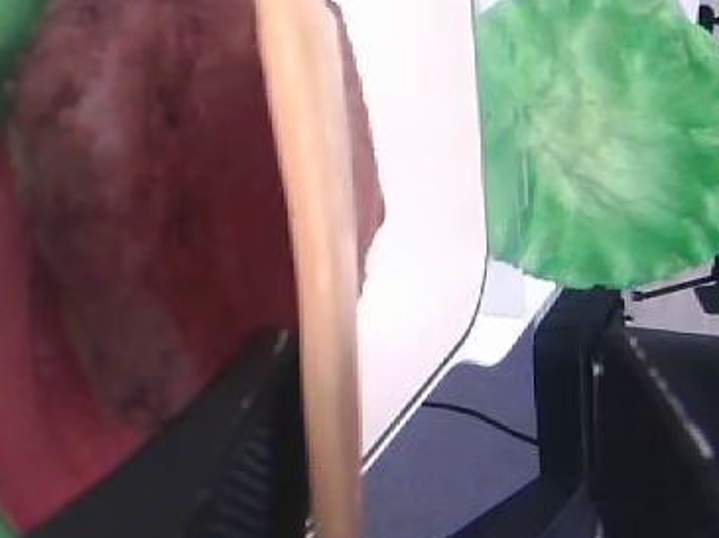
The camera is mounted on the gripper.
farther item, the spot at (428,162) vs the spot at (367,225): spot at (428,162)
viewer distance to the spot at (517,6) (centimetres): 33
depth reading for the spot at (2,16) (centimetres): 14
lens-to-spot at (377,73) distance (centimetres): 28
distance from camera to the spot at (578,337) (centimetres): 51
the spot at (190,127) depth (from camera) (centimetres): 15
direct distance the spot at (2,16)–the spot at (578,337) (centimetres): 42
